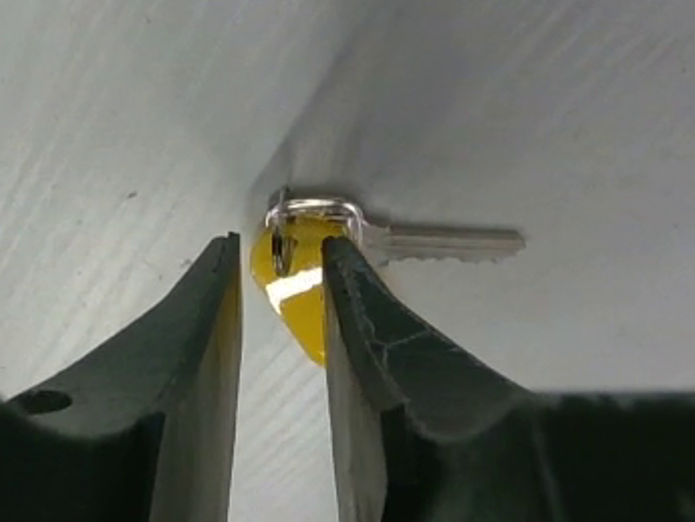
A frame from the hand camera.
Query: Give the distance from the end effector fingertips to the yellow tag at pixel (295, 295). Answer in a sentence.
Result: The gap between the jaw tips and the yellow tag at pixel (295, 295) is about 16 mm.
